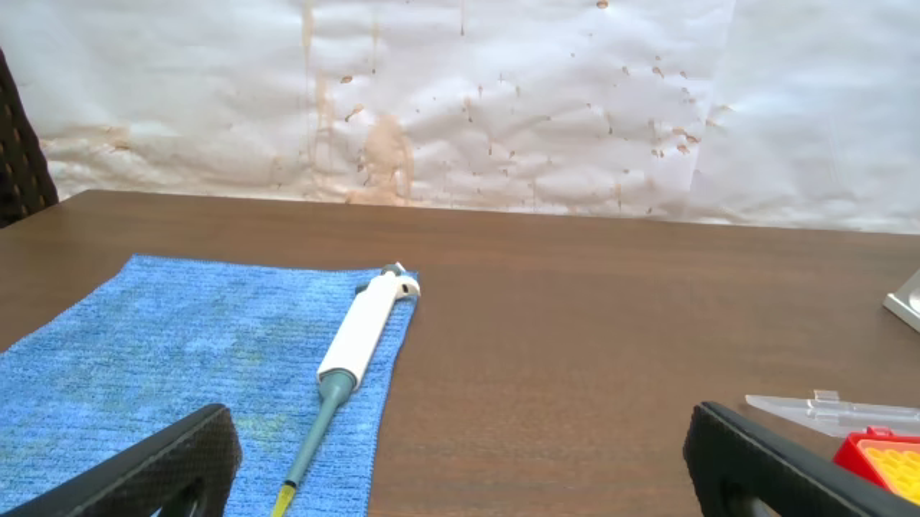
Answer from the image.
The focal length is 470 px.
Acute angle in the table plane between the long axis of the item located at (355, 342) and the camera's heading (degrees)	14
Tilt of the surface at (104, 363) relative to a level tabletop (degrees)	0
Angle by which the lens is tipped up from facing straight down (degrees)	60
